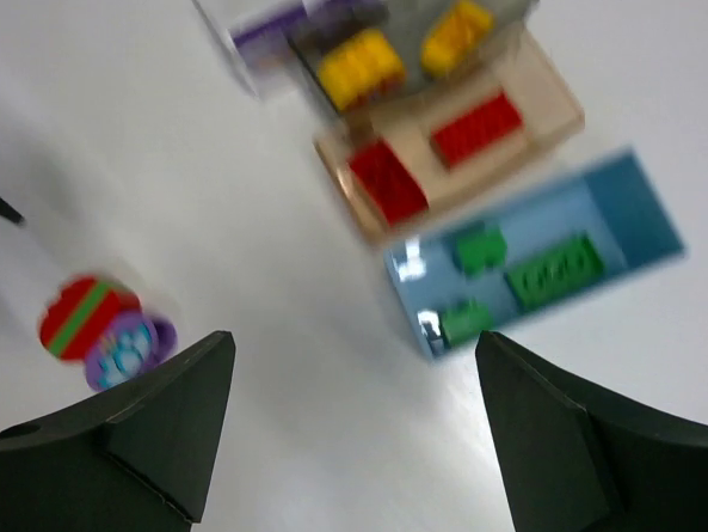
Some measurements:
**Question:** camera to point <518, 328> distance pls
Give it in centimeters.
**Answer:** roughly 33.9 cm

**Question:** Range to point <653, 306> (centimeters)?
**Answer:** roughly 33.1 cm

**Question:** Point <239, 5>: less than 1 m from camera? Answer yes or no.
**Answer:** yes

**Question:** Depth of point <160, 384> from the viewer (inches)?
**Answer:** roughly 3.9 in

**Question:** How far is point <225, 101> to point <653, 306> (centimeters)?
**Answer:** roughly 36.8 cm

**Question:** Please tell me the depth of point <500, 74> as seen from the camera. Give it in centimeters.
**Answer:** roughly 34.3 cm

